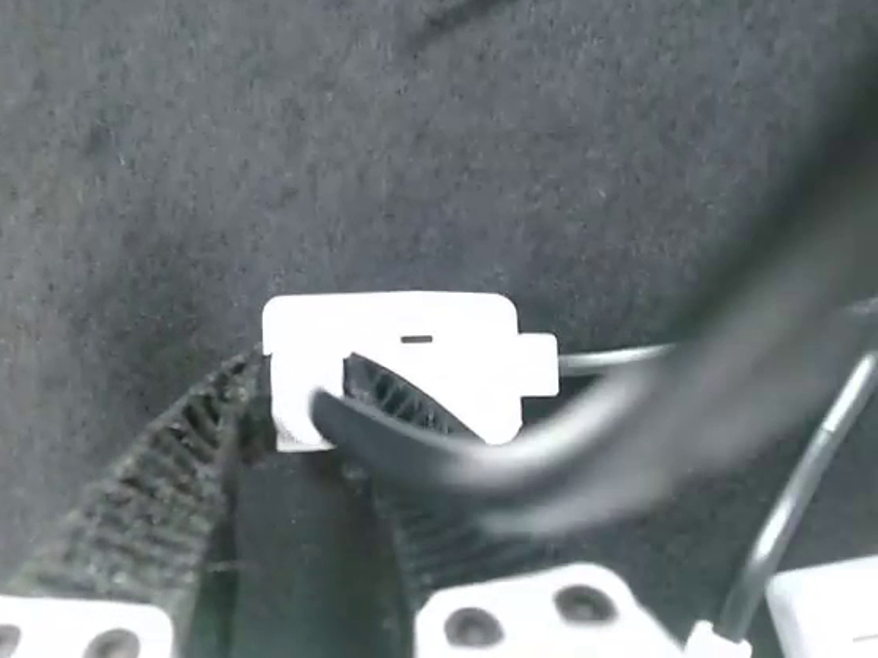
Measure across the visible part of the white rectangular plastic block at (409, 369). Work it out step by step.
Actual span ≈ 5.0 cm
Edges: (272, 374), (558, 364)
Span in pixels = √((558 − 272)² + (374 − 364)²) = 286 px
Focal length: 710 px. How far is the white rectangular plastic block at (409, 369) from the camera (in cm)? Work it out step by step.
Depth = focal length × actual span ÷ span in pixels = 710 × 5.0 ÷ 286 = 12.4 cm
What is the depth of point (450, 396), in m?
0.123
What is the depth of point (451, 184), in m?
0.130
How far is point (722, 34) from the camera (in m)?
0.121
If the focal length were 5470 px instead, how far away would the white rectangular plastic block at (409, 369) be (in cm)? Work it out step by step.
Depth = focal length × actual span ÷ span in pixels = 5470 × 5.0 ÷ 286 = 95.6 cm
